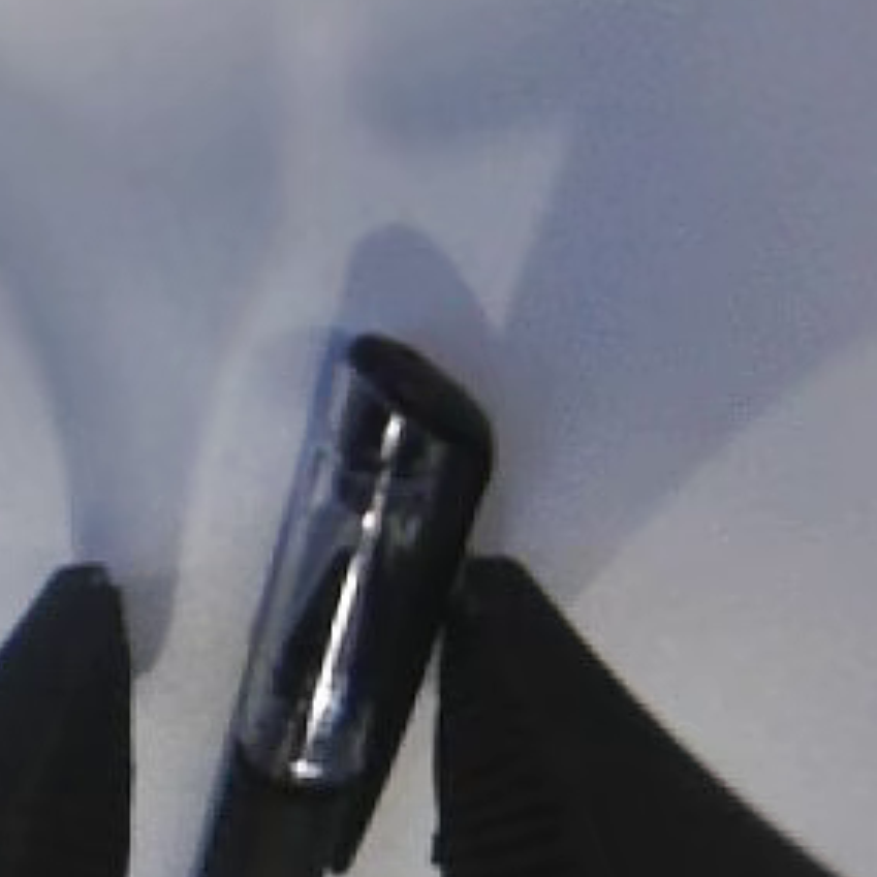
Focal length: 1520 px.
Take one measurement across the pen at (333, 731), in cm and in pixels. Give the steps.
Real size ≈ 1.3 cm
Edges: (238, 705), (396, 749)
Size in the image = √((396 − 238)² + (749 − 705)²) = 164 px
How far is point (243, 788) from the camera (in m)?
0.12
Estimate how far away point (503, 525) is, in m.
0.12
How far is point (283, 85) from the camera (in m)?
0.10
